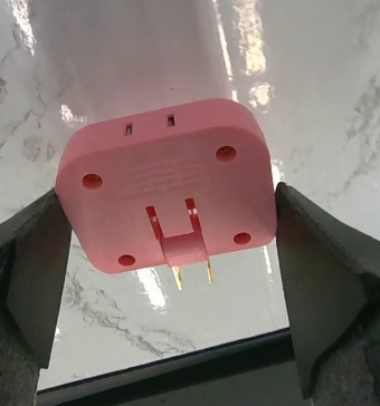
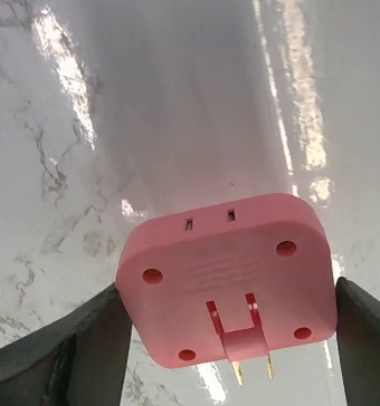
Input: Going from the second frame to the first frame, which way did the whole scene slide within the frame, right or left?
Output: left
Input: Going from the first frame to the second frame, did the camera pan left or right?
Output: left
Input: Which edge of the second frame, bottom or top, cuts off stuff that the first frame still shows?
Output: bottom
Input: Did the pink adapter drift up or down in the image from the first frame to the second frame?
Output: down
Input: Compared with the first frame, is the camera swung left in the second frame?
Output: yes
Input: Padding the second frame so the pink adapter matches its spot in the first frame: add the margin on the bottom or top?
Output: bottom
